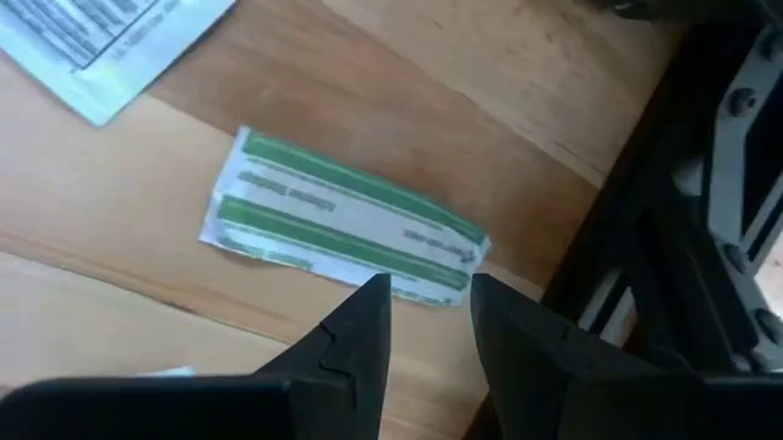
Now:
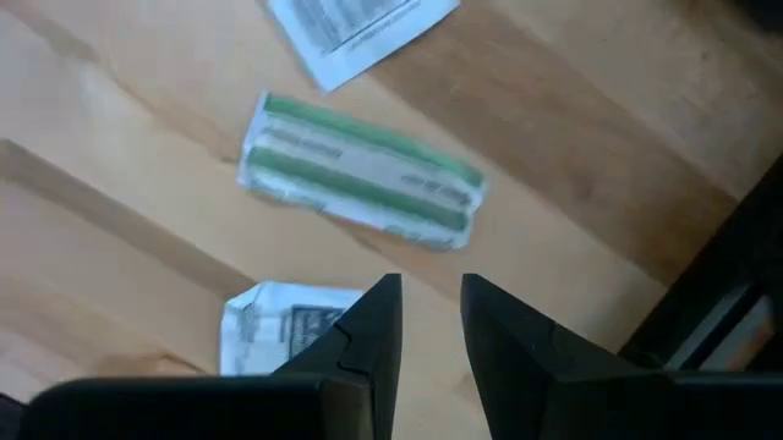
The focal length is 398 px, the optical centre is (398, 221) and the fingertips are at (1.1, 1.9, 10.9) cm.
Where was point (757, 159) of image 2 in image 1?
[610, 142]
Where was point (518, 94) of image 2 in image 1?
[348, 95]
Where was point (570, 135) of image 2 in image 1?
[417, 137]
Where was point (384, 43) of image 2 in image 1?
[165, 44]
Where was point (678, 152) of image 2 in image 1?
[534, 142]
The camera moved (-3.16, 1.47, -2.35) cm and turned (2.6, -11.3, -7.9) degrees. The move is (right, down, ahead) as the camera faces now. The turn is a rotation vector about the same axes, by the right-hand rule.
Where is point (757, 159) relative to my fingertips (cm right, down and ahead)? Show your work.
Same point in image 1: (610, 142)
Lens distortion: small
Corrected for the turn = (610, 142) rotated by (-2.6, 11.3, 7.9) degrees = (731, 190)
Shift in y = 190 - 159 = 31 px
Pixels from centre = 190 - 221 = -31 px
Depth = (focal length * move down - pixels from centre * move ahead) / shift = (398 * 1.47 - (-31) * (-2.35)) / 31 = (585.06 - 72.85) / 31 = 512.21 / 31 = 16.5 cm
Right of the camera: about 15.1 cm
Down from the camera: about -2.6 cm
From the fingertips = (right, down, depth) - fingertips = (15.1, -2.6, 16.5) - (1.1, 1.9, 10.9) = (14.0, -4.5, 5.6) cm
Between the fingers? no
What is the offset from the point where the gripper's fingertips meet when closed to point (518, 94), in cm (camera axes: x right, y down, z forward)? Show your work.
Same point in image 1: (348, 95)
Lens distortion: small
Corrected for the turn = (348, 95) rotated by (-2.6, 11.3, 7.9) degrees = (443, 115)
Shift in x = 443 - 518 = -75 px
Pixels from centre = 443 - 398 = 45 px
Depth = (focal length * move right - pixels from centre * move ahead) / shift = (398 * (-3.16) - 45 * (-2.35)) / (-75) = (-1257.68 - (-105.75)) / (-75) = -1151.93 / (-75) = 15.4 cm
Right of the camera = (x - centre x) * depth / focal length = (518 - 398) * 15.4 / 398 = 4.6 cm
Down from the camera = (y - centre y) * depth / focal length = (94 - 221) * 15.4 / 398 = -4.9 cm
From the fingertips = (right, down, depth) - fingertips = (4.6, -4.9, 15.4) - (1.1, 1.9, 10.9) = (3.5, -6.8, 4.5) cm
Between the fingers? no
